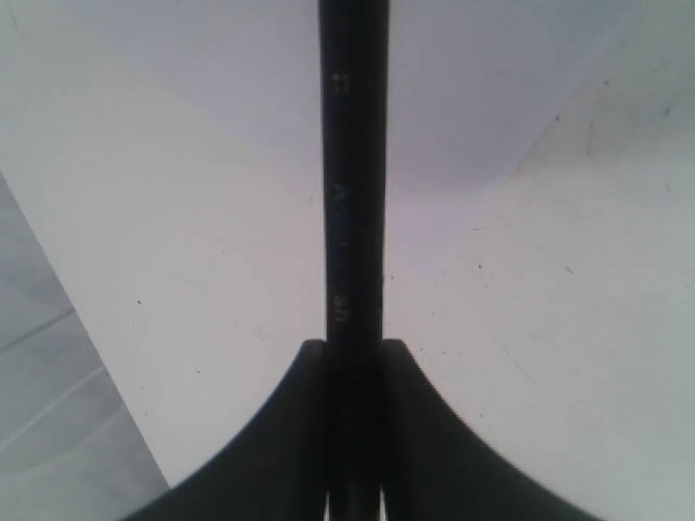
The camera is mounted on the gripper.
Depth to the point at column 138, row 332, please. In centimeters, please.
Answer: 30.1 cm
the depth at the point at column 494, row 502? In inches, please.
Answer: 2.4 in
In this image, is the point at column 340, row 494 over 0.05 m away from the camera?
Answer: Yes
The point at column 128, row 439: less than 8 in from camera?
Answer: No
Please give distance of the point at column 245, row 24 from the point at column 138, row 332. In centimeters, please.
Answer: 19.2 cm
